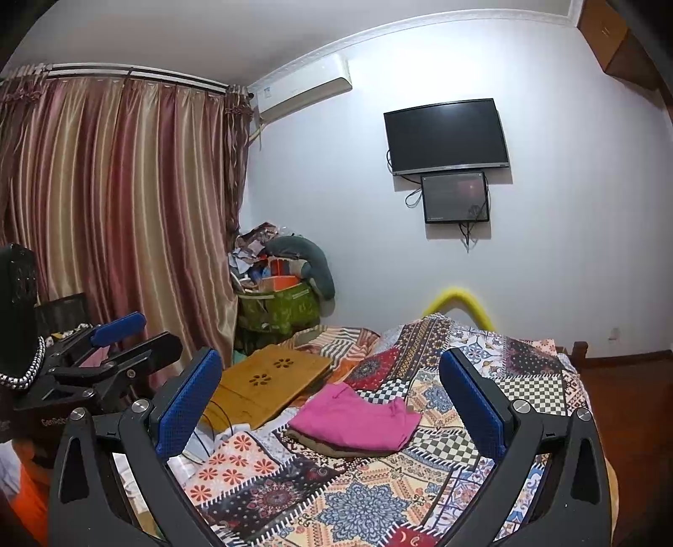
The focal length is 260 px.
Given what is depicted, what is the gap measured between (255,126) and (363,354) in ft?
7.138

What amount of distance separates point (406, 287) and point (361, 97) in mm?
1384

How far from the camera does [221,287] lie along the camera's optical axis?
180.6 centimetres

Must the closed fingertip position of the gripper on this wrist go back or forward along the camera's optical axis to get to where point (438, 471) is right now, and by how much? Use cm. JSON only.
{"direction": "forward", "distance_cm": 20.9}

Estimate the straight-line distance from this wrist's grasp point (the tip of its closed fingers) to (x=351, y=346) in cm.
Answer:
106.8

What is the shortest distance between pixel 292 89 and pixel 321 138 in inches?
19.77

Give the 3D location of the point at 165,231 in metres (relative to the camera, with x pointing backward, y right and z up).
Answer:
(-1.481, -1.093, 0.318)

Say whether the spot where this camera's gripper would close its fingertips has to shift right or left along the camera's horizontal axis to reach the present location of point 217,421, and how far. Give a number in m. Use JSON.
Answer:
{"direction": "left", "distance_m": 0.327}

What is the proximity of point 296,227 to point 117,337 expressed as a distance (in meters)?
1.924

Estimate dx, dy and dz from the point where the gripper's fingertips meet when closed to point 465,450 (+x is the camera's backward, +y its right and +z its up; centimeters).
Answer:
(-23.9, 26.1, -29.0)

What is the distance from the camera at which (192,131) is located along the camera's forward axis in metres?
1.630

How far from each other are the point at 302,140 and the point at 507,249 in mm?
1676

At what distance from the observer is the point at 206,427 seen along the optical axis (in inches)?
24.77

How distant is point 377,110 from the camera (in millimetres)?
1492

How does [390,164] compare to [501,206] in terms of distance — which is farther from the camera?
[390,164]

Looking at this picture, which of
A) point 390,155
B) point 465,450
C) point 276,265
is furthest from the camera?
point 276,265

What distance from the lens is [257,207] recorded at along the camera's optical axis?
2221mm

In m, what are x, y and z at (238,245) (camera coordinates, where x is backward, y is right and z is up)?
(-2.052, -0.742, 0.281)

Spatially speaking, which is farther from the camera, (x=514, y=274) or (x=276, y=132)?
(x=276, y=132)

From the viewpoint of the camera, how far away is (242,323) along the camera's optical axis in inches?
75.05

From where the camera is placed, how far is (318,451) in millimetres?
462

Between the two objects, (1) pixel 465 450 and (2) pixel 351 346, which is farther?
(2) pixel 351 346

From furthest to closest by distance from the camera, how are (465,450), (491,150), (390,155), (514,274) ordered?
1. (390,155)
2. (514,274)
3. (491,150)
4. (465,450)

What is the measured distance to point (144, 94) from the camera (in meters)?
1.177

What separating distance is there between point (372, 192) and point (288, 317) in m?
1.004

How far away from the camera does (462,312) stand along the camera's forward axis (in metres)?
1.477

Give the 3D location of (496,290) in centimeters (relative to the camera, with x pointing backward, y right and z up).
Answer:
(-135.4, 102.5, -6.7)
